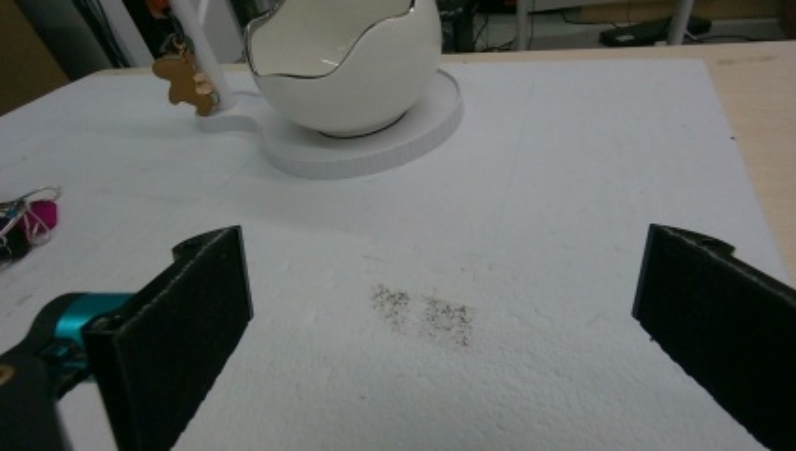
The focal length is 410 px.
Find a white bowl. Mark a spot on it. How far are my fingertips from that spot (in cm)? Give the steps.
Where the fingertips would meet: at (429, 248), depth ≈ 11.2 cm
White bowl: at (374, 46), depth ≈ 23.3 cm
Ahead = object depth - fingertip depth = 23.3 - 11.2 = 12.1 cm
Right of the fingertips ≈ -2.2 cm
Down from the fingertips ≈ -10.9 cm
Total distance = √(ahead² + right² + down²) = √(12.1² + (-2.2)² + (-10.9)²) = 16.4 cm
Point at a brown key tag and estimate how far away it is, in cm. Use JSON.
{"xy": [192, 91], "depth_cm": 35.8}
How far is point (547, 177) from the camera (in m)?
0.246
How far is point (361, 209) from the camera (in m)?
0.252
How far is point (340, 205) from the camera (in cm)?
25.9
